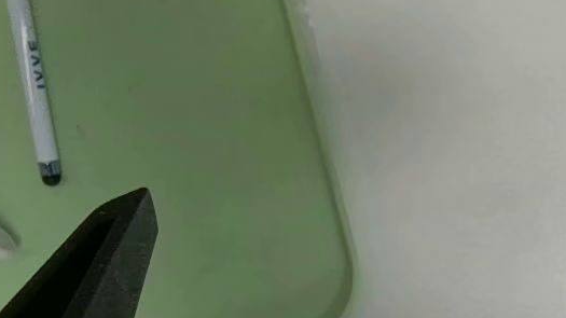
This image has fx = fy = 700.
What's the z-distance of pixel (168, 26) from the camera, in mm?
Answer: approx. 310 millimetres
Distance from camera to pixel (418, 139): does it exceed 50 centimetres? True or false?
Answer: false
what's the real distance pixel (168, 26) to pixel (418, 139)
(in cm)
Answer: approx. 11.6 centimetres
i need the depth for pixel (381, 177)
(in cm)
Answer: approx. 29.3 centimetres
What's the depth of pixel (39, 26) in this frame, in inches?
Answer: approx. 12.8 inches
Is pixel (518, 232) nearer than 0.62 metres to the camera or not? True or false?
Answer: true
